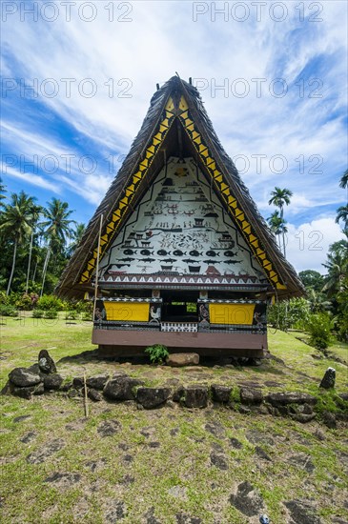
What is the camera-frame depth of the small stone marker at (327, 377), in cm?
491.4
